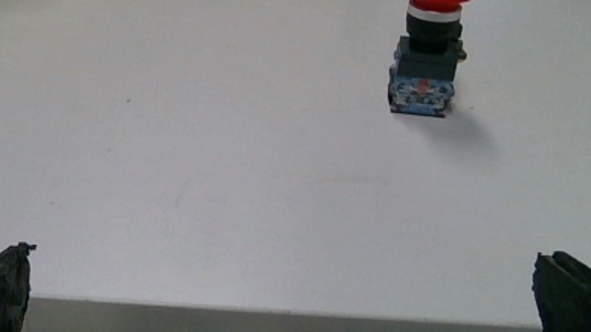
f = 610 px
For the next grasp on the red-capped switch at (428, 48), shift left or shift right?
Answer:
right
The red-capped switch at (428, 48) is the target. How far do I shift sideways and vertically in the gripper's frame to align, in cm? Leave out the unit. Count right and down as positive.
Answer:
10.9, 6.4
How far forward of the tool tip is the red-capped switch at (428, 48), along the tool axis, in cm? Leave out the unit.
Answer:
25.0
